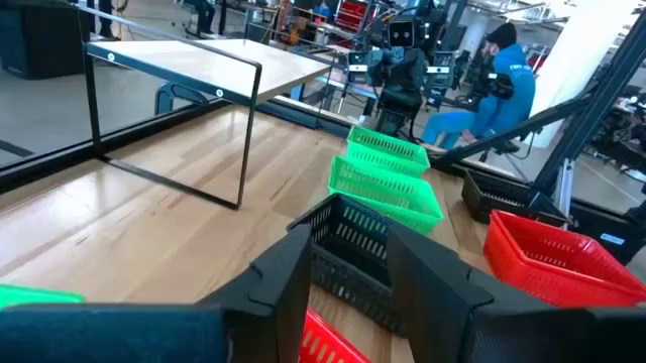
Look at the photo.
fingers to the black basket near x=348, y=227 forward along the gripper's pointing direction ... 27 cm
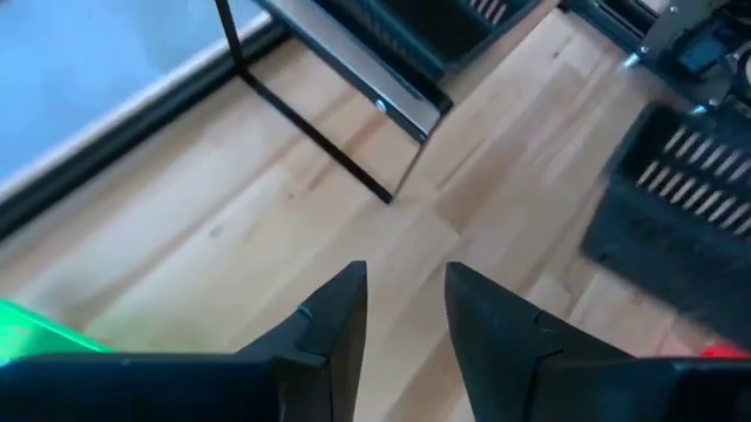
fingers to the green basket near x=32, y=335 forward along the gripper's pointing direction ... 13 cm
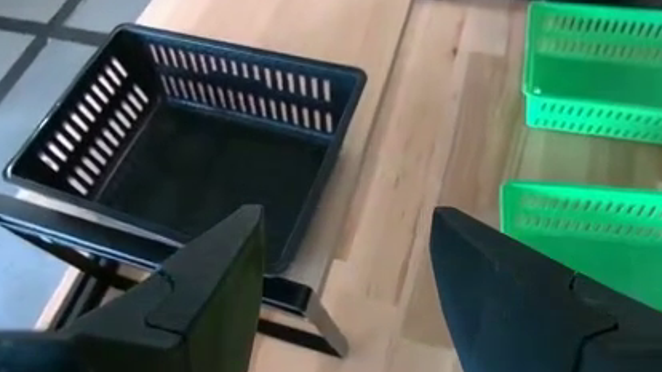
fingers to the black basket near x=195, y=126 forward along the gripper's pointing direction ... 21 cm
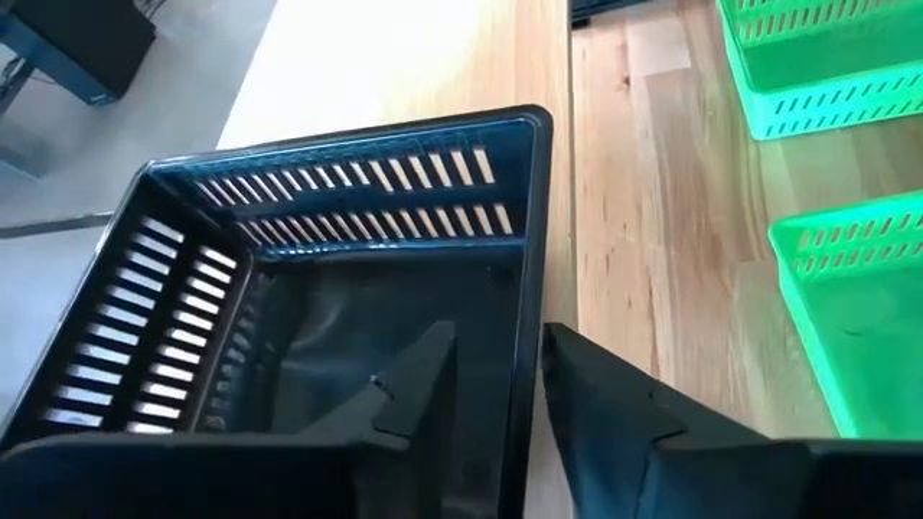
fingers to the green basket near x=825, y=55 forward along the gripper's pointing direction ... 26 cm
